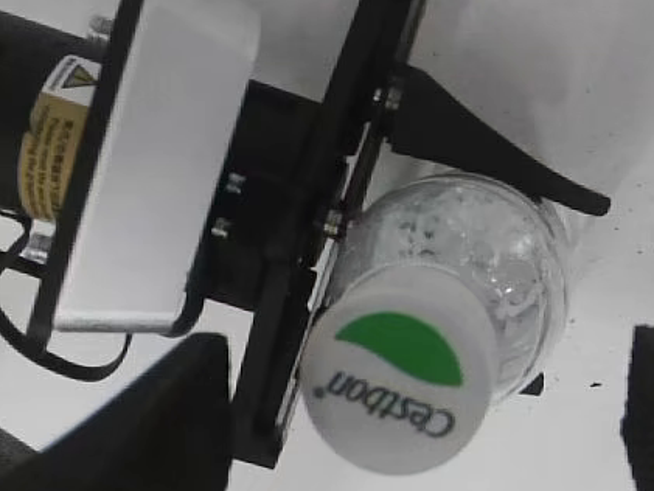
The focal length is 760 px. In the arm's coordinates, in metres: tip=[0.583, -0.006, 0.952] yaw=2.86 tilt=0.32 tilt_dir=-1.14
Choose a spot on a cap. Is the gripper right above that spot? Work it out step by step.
Cap: at (396, 367)
Going straight down, the gripper lands at: (431, 386)
Offset right in the picture: about -0.005 m
Offset up in the picture: about 0.004 m
Picture right, in the arm's axes = (cos(yaw), sin(yaw)) = (cos(2.86), sin(2.86)) = (-0.961, 0.278)
Picture up, in the arm's axes = (-sin(yaw), cos(yaw)) = (-0.278, -0.961)
Move = offset right * picture right + offset up * picture up = -0.005 * (-0.961, 0.278) + 0.004 * (-0.278, -0.961) = (0.004, -0.005) m
Goal = tip + move = (0.583, -0.006) + (0.004, -0.005) = (0.587, -0.011) m
Distance to move = sqrt(0.004^2 + (-0.005)^2) = 0.006 m
Lined up (within 0.02 m)? 0.006 < 0.02, so yes
